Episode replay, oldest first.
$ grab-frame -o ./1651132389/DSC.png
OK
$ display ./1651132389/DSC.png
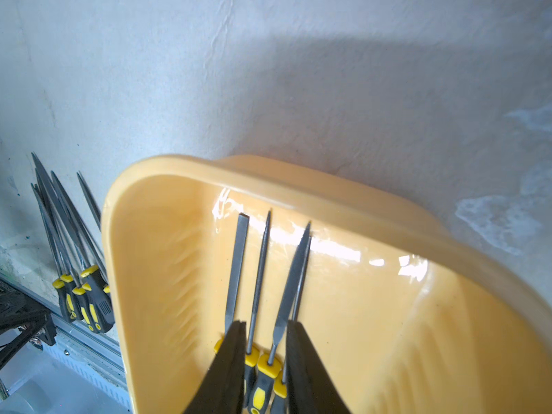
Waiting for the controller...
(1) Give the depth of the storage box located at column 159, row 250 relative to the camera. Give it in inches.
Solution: around 5.1 inches
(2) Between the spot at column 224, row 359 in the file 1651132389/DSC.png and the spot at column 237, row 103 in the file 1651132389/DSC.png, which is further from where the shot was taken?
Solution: the spot at column 237, row 103 in the file 1651132389/DSC.png
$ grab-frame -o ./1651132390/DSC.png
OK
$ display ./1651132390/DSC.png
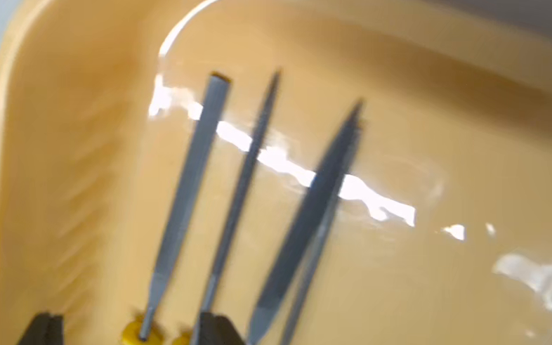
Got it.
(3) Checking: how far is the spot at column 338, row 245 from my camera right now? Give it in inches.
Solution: around 6.7 inches
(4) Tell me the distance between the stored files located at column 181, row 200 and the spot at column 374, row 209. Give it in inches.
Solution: around 2.5 inches
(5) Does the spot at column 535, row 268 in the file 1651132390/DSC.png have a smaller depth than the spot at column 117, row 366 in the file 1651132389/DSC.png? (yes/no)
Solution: yes
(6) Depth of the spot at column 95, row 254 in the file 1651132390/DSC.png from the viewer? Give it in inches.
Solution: around 7.6 inches
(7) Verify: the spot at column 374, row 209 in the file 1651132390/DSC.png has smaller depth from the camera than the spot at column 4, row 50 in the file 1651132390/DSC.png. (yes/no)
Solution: no
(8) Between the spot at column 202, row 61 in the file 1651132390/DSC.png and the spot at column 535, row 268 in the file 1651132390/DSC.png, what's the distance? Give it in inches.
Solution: around 4.1 inches
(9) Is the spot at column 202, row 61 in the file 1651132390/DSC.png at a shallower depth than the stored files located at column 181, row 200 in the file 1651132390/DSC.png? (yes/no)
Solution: yes
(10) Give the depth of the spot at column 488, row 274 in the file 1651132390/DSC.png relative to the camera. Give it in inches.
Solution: around 6.4 inches
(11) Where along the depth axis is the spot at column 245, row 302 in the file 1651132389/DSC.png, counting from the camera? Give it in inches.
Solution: around 6.8 inches
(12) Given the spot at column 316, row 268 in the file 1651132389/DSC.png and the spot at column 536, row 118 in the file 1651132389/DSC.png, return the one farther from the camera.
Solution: the spot at column 316, row 268 in the file 1651132389/DSC.png
